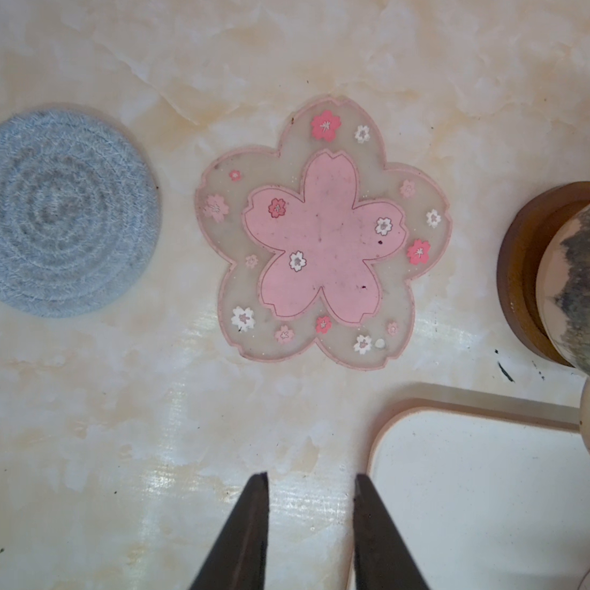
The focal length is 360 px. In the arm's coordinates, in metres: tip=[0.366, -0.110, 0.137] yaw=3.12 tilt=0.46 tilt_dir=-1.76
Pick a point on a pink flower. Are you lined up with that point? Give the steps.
Pink flower: at (326, 121)
Where the gripper would land: (289, 372)
Offset right in the image ≈ 0.022 m
Offset up in the image ≈ 0.142 m
Image right, in the arm's axes = (cos(yaw), sin(yaw)) = (cos(3.12), sin(3.12)) = (-1.000, 0.022)
Image up, in the arm's axes = (-sin(yaw), cos(yaw)) = (-0.022, -1.000)
Move = offset right × image right + offset up × image up = 0.022 × (-1.000, 0.022) + 0.142 × (-0.022, -1.000) = (-0.025, -0.142) m
New position = tip + move = (0.366, -0.110) + (-0.025, -0.142) = (0.341, -0.252) m
Length of the move = √((-0.025)² + (-0.142)²) = 0.144 m
Lined up (within 0.02 m)? 0.144 ≥ 0.02, so no
